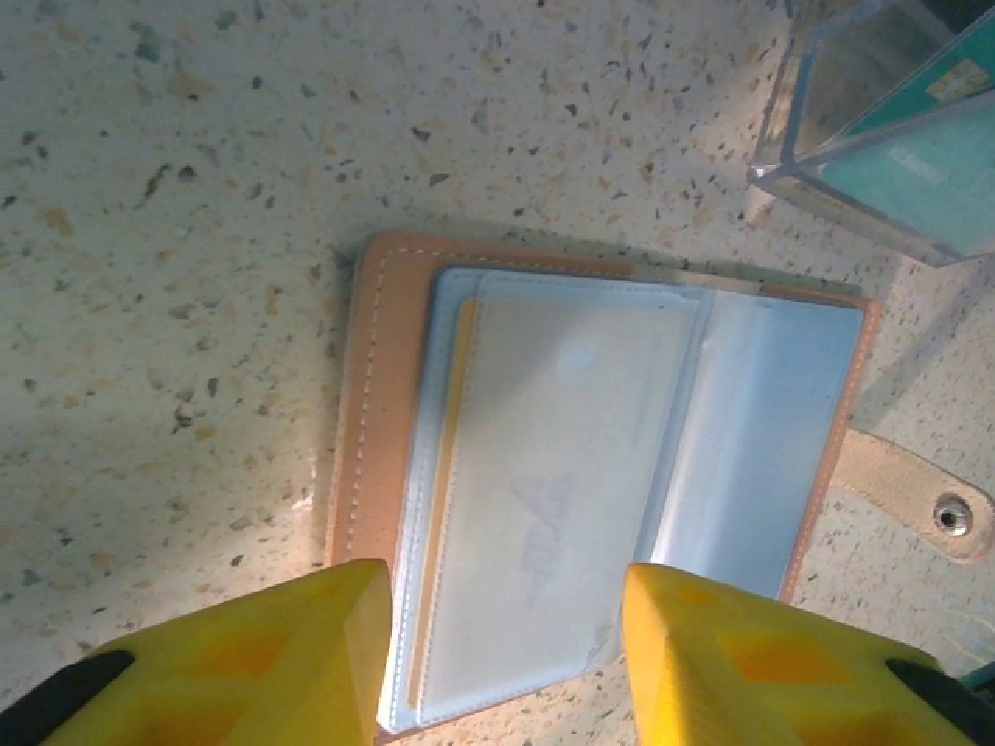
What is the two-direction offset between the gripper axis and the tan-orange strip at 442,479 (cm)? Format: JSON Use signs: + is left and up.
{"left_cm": 1.2, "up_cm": 0.2}
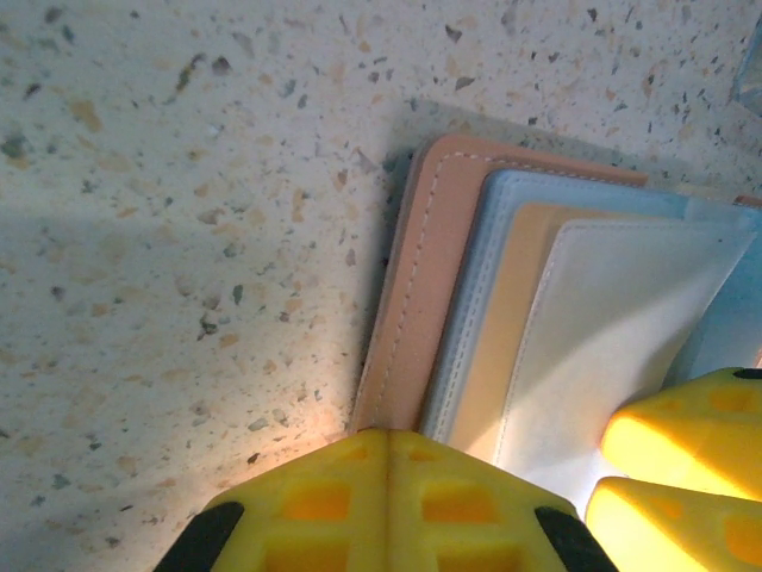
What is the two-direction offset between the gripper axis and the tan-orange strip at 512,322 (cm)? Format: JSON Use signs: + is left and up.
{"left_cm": -2.5, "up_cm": 2.4}
